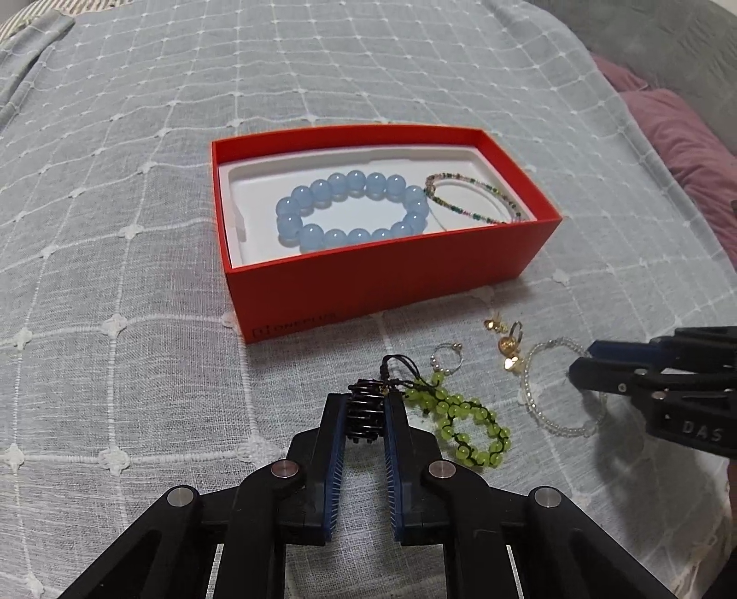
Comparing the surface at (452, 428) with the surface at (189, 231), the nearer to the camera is the surface at (452, 428).
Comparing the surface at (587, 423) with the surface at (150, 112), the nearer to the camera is the surface at (587, 423).
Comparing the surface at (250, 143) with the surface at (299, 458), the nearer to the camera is the surface at (299, 458).
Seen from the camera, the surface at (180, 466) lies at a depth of 12 cm.
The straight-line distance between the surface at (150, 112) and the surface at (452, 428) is 39 cm.
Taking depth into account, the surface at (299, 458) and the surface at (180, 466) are 8 cm apart.
